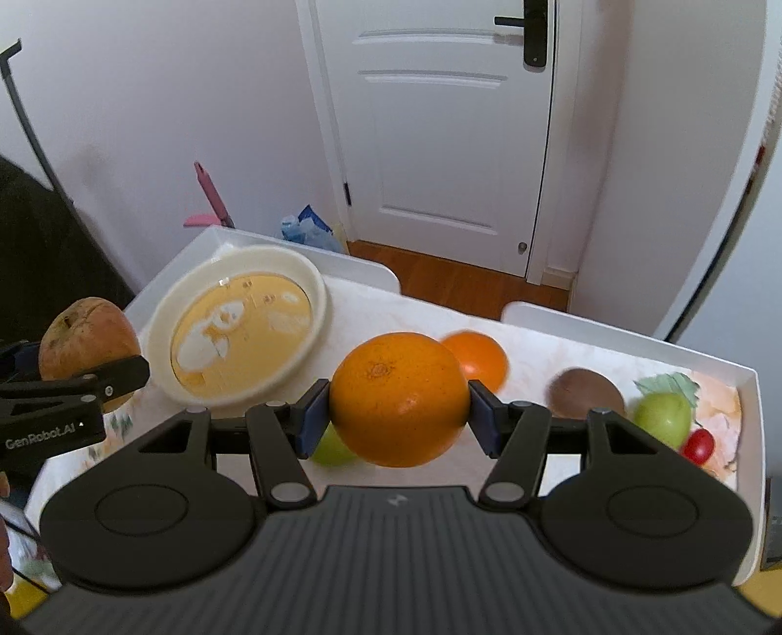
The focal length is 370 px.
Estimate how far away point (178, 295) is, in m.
0.360
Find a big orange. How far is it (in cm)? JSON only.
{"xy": [399, 398], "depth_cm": 11.3}
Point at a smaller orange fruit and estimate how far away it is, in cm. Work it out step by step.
Position in the image: (482, 359)
Opposite edges: (460, 330), (502, 388)
Size in the image = √((502 - 460)² + (388 - 330)²) = 72 px
Real size ≈ 5.4 cm
Distance from the camera = focal length × real size / size in the image = 370 × 5.4 / 72 = 27.8 cm
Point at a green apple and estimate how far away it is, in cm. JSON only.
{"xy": [662, 418], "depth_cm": 20.4}
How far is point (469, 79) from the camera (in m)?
0.924
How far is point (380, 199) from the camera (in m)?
1.414
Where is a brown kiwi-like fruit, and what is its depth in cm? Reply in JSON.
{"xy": [584, 391], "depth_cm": 24.1}
